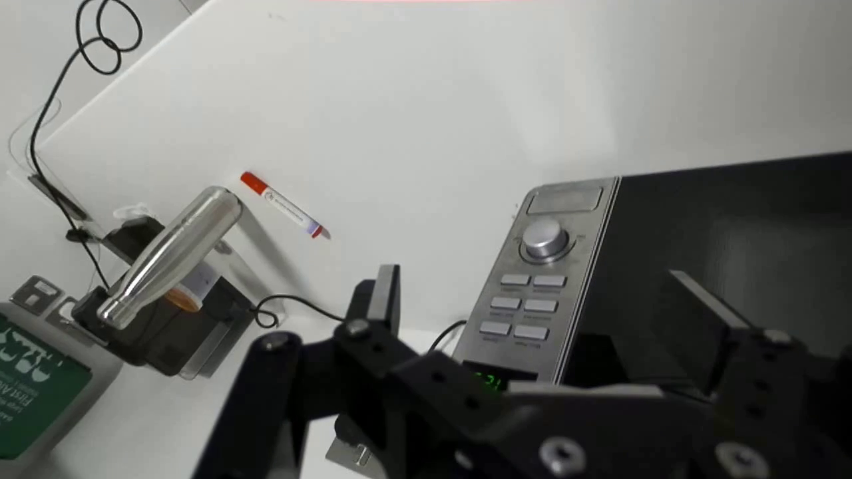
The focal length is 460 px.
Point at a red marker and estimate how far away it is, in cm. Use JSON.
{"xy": [282, 204], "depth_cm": 68.3}
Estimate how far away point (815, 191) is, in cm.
27.6
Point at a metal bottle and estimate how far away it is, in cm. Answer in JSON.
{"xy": [176, 256], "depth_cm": 68.6}
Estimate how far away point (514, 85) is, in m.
0.367
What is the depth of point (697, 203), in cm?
31.3
